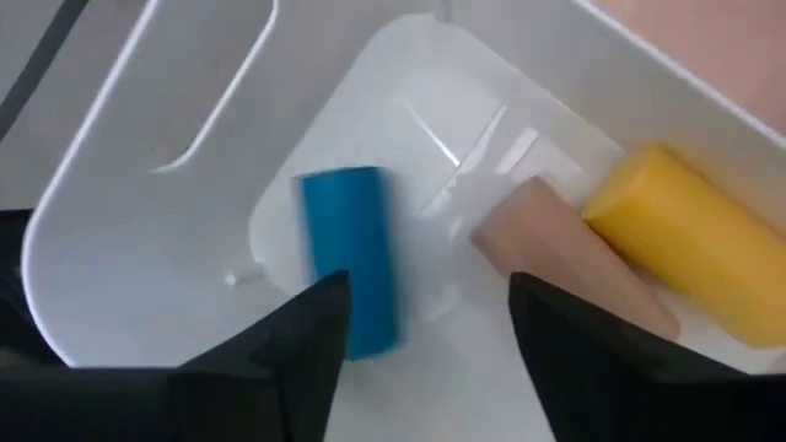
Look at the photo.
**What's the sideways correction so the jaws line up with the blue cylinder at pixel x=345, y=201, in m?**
Left by 0.026m

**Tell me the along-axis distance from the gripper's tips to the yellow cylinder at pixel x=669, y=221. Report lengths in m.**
About 0.006m

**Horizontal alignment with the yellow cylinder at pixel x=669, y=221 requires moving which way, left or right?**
Right

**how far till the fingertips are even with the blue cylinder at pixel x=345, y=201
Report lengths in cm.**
About 2.3cm

